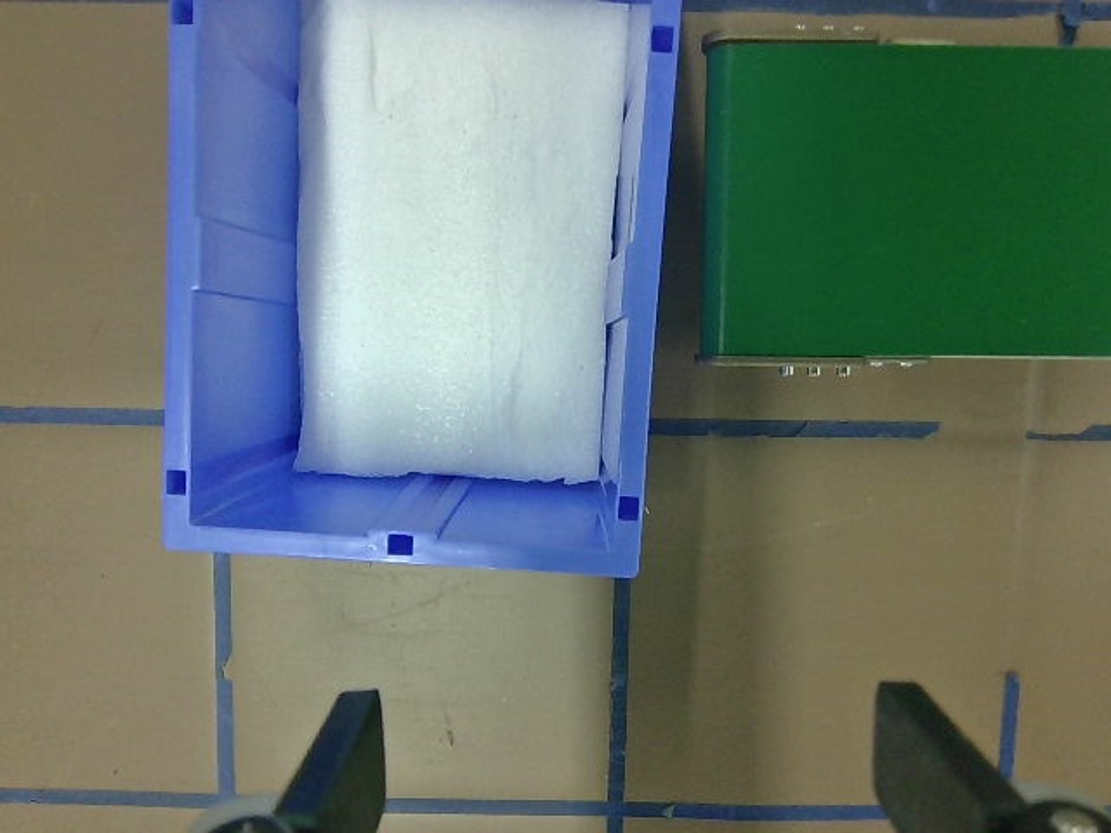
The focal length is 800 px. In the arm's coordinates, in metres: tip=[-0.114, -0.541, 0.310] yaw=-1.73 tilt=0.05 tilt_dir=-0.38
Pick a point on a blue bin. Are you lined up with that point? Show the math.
Blue bin: at (236, 498)
Where the gripper would land: (583, 502)
Gap right in the picture ≈ -0.163 m
Gap up in the picture ≈ 0.011 m
Picture right, in the arm's axes = (cos(yaw), sin(yaw)) = (cos(-1.73), sin(-1.73)) = (-0.159, -0.987)
Picture up, in the arm's axes = (-sin(yaw), cos(yaw)) = (0.987, -0.159)
Move = gap right · picture right + gap up · picture up = -0.163 · (-0.159, -0.987) + 0.011 · (0.987, -0.159) = (0.037, 0.159) m
Goal = tip + move = (-0.114, -0.541) + (0.037, 0.159) = (-0.077, -0.382) m
Distance to move = √(0.037² + 0.159²) = 0.163 m
Lined up (within 0.02 m)? 0.163 ≥ 0.02, so no
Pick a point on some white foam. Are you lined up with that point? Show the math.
White foam: at (460, 120)
Where the gripper would land: (583, 502)
Gap right in the picture ≈ -0.059 m
Gap up in the picture ≈ 0.200 m
Picture right, in the arm's axes = (cos(yaw), sin(yaw)) = (cos(-1.73), sin(-1.73)) = (-0.159, -0.987)
Picture up, in the arm's axes = (-sin(yaw), cos(yaw)) = (0.987, -0.159)
Move = gap right · picture right + gap up · picture up = -0.059 · (-0.159, -0.987) + 0.200 · (0.987, -0.159) = (0.207, 0.026) m
Goal = tip + move = (-0.114, -0.541) + (0.207, 0.026) = (0.093, -0.515) m
Distance to move = √(0.207² + 0.026²) = 0.209 m
Lined up (within 0.02 m)? 0.209 ≥ 0.02, so no
